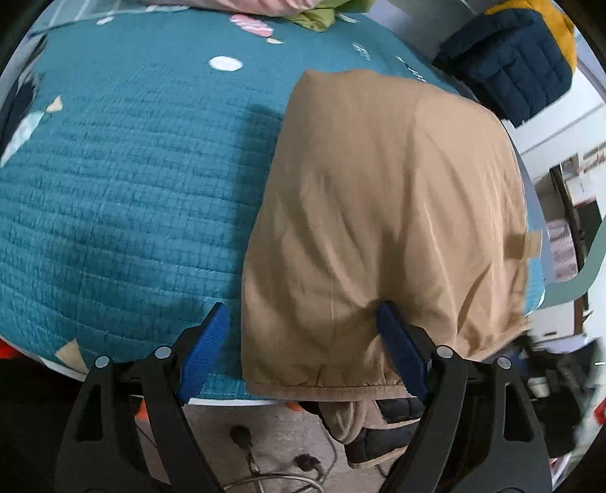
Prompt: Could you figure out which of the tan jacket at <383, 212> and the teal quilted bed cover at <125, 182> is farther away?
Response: teal quilted bed cover

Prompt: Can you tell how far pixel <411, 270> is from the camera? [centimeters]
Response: 10.0

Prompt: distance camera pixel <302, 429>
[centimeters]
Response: 50.6

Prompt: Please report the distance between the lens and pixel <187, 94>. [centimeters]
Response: 18.0

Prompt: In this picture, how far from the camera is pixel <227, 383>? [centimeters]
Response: 13.6

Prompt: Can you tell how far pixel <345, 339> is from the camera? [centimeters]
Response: 11.0

